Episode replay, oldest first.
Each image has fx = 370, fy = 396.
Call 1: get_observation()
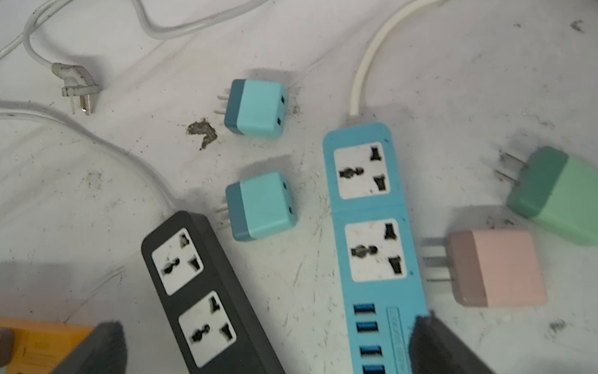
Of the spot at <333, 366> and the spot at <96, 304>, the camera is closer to the spot at <333, 366>.
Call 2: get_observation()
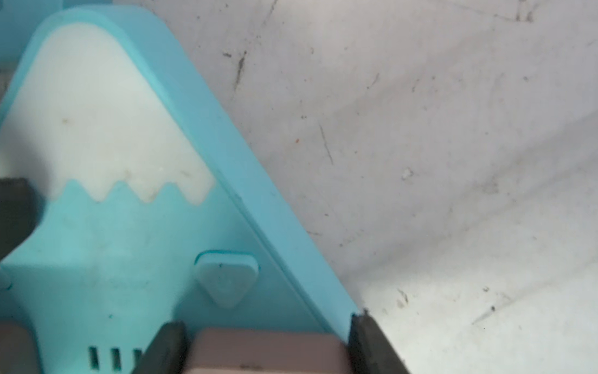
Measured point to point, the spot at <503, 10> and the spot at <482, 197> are 6.1 cm apart.
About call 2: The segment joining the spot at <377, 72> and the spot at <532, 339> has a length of 10.8 cm.
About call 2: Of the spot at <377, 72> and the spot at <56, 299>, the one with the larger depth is the spot at <377, 72>.
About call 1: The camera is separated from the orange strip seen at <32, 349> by 29.5 cm.
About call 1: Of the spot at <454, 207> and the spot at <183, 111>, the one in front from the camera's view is the spot at <454, 207>.
